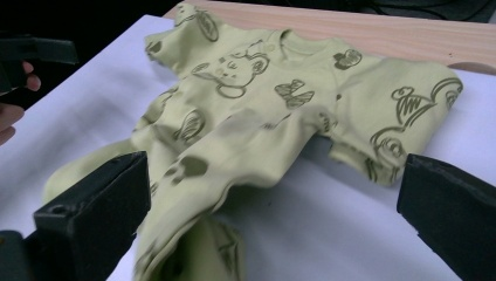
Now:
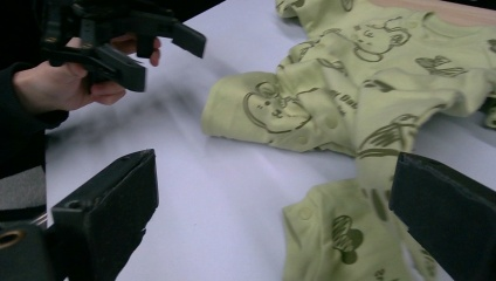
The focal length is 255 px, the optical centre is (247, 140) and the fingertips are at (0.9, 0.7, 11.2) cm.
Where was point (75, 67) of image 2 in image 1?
out of view
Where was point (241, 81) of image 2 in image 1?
[77, 169]
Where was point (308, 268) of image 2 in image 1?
out of view
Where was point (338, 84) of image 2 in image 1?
[187, 145]
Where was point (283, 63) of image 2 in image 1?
[138, 126]
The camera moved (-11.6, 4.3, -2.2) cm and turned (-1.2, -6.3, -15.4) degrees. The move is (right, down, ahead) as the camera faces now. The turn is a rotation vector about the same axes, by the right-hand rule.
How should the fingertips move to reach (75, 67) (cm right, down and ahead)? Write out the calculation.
In image 1: out of view, so can't triangulate
Depth ≈ 24.7 cm
Right of the camera = (x - centre x) * depth / focal length = (75 - 247) * 24.7 / 255 = -16.7 cm
Down from the camera = (y - centre y) * depth / focal length = (67 - 140) * 24.7 / 255 = -7.1 cm
Offset = (right, down, depth) - fingertips = (-16.7, -7.1, 24.7) - (0.9, 0.7, 11.2) = (-17.6, -7.8, 13.5) cm
Between the fingers? no
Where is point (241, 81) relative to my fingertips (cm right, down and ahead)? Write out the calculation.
In image 1: (77, 169)
Lens distortion: small
With the camera's turn undone = (77, 169) rotated by (1.2, 6.3, 15.4) degrees = (114, 122)
Shift in x = 114 - 241 = -127 px
Pixels from centre = 114 - 247 = -133 px
Depth = (focal length * move right - pixels from centre * move ahead) / shift = (255 * (-11.6) - (-133) * (-2.2)) / (-127) = (-2958 - 292.6) / (-127) = -3250.6 / (-127) = 25.6 cm
Right of the camera = (x - centre x) * depth / focal length = (241 - 247) * 25.6 / 255 = -0.6 cm
Down from the camera = (y - centre y) * depth / focal length = (81 - 140) * 25.6 / 255 = -5.9 cm
Offset = (right, down, depth) - fingertips = (-0.6, -5.9, 25.6) - (0.9, 0.7, 11.2) = (-1.5, -6.6, 14.4) cm
Between the fingers? no
